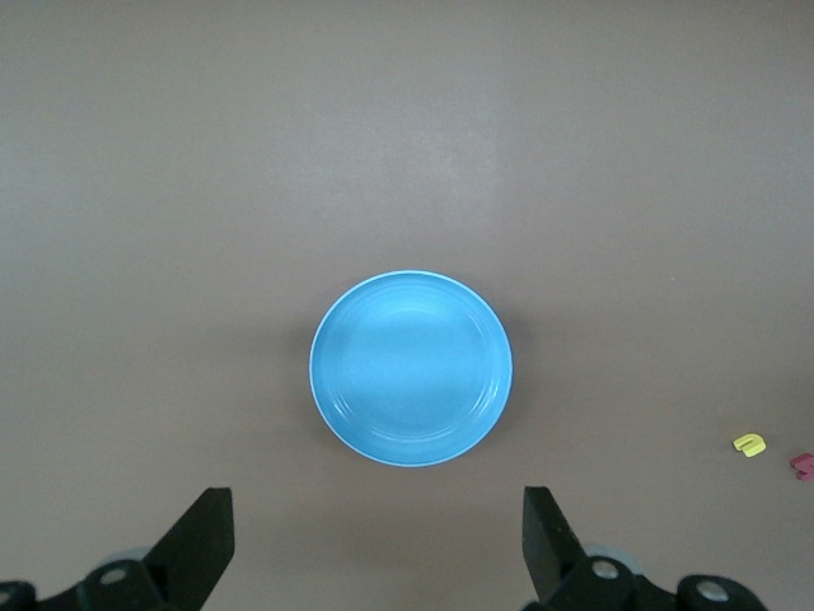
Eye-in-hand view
how wide the blue plate is?
[A] 5.0 cm
[B] 19.6 cm
[C] 9.9 cm
[D] 38.8 cm

B

Estimate the camera's range to the blue plate.
[A] 91.5 cm
[B] 167.0 cm
[C] 50.1 cm
[D] 27.5 cm

C

